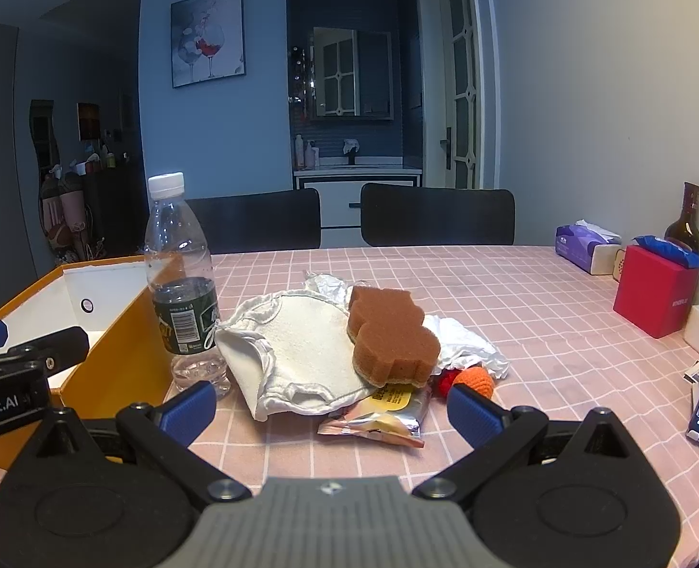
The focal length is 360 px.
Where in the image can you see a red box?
(655,295)

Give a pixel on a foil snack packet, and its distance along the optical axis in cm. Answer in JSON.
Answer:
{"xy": [379, 420], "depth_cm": 28.3}

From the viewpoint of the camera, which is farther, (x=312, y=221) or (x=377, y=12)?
(x=377, y=12)

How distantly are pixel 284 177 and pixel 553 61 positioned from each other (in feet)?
5.096

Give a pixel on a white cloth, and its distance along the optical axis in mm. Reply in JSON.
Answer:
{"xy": [293, 355], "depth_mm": 308}

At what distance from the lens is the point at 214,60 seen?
164.7 cm

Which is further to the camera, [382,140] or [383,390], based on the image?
[382,140]

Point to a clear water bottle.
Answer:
(185, 288)

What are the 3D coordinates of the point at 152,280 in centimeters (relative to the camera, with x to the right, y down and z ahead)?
(-17.4, -0.4, 28.4)

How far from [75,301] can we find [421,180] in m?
2.034

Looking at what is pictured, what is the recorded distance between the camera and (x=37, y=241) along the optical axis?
6.490ft

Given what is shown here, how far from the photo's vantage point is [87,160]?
7.767 feet

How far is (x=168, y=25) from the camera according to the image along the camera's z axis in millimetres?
1513

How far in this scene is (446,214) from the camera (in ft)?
2.874

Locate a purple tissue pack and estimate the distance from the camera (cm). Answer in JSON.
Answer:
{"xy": [586, 243], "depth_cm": 66.9}

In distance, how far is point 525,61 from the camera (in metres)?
0.914

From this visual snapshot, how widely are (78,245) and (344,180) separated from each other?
85.80 inches

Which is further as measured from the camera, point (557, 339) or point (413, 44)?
point (413, 44)

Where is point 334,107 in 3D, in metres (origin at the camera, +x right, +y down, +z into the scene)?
(-0.094, -1.264, 2.351)

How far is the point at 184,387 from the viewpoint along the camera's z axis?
329 mm

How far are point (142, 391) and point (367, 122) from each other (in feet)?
8.218

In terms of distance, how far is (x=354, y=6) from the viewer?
2038mm

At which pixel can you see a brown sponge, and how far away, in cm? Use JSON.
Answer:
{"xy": [389, 339], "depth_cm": 31.7}
